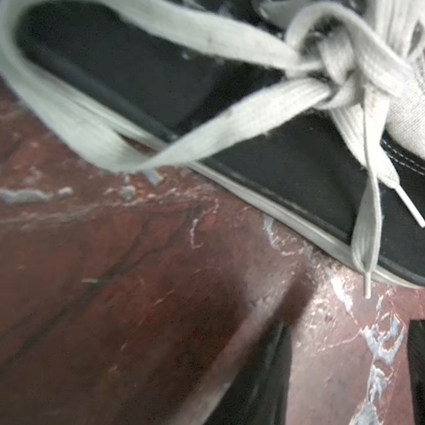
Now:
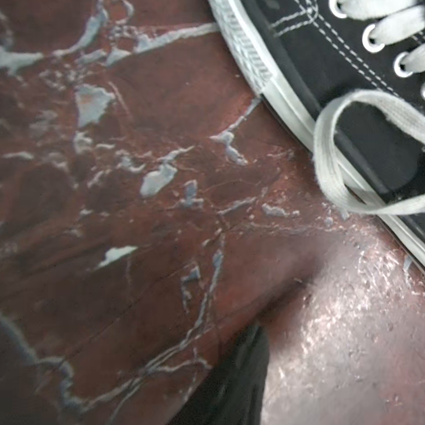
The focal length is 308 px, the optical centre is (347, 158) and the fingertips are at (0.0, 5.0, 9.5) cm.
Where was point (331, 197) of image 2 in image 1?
[92, 156]
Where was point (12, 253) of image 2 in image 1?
out of view
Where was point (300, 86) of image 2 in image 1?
out of view
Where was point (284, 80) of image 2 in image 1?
out of view
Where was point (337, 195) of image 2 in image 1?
[103, 152]
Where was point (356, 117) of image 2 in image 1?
[78, 28]
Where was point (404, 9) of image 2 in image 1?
out of view
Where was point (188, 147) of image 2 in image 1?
out of view
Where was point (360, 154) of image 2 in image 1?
[103, 83]
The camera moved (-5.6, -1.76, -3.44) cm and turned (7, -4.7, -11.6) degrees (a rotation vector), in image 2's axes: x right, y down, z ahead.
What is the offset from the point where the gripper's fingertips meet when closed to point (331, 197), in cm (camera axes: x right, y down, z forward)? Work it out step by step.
Same point in image 1: (92, 156)
Lens distortion: small
With the camera's turn undone = (92, 156) rotated by (-7, 4.7, 11.6) degrees = (134, 147)
Disparity in x = 134 - 331 = -197 px
Pixels from centre = 134 - 347 = -213 px
Depth = (focal length * move right - pixels from centre * move ahead) / disparity = (308 * (-5.6) - (-213) * (-3.44)) / (-197) = (-1724.8 - 732.72) / (-197) = -2457.52 / (-197) = 12.5 cm
Right of the camera ≈ -0.7 cm
Down from the camera ≈ 1.4 cm
Offset = (right, down, depth) - fingertips = (-0.7, 1.4, 12.5) - (0.0, 5.0, 9.5) = (-0.7, -3.6, 3.0) cm
Would the fingertips close on that exact spot? no
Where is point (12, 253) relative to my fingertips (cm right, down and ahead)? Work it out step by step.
Same point in image 1: out of view, so can't triangulate
Estimated depth ≈ 9.4 cm
Right of the camera ≈ -10.3 cm
Down from the camera ≈ 2.7 cm
Offset = (right, down, depth) - fingertips = (-10.3, 2.7, 9.4) - (0.0, 5.0, 9.5) = (-10.3, -2.3, -0.1) cm
Would the fingertips close on that exact spot? no
